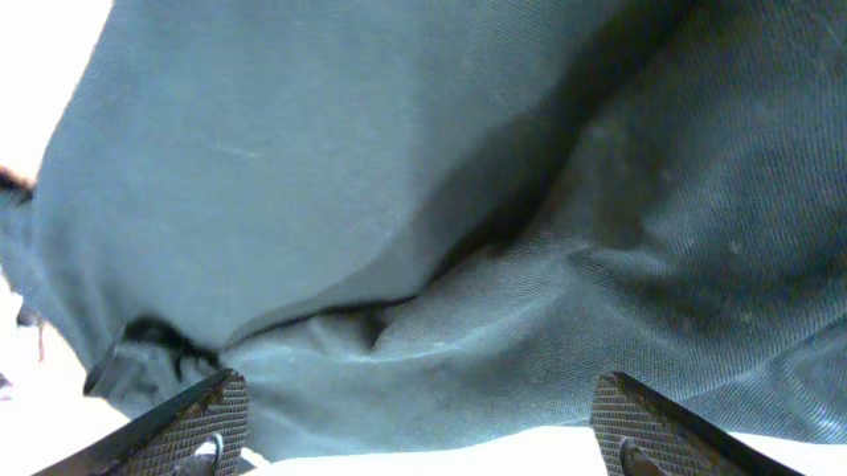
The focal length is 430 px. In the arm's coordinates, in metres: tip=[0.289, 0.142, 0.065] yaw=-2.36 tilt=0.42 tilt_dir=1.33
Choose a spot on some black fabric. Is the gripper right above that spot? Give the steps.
Black fabric: pixel (447, 205)
Where the gripper would land: (497, 215)
Offset right in the picture ≈ -0.019 m
Offset up in the picture ≈ -0.001 m
Picture right, in the arm's axes = (cos(yaw), sin(yaw)) = (cos(-2.36), sin(-2.36)) = (-0.710, -0.704)
Picture up, in the arm's axes = (-sin(yaw), cos(yaw)) = (0.704, -0.710)
Move = offset right × picture right + offset up × picture up = -0.019 × (-0.710, -0.704) + (-0.001) × (0.704, -0.710) = (0.013, 0.014) m
Target = tip + move = (0.289, 0.142) + (0.013, 0.014) = (0.302, 0.156) m
Distance to move = √(0.013² + 0.014²) = 0.019 m
Lined up (within 0.02 m)? 0.019 < 0.02, so yes
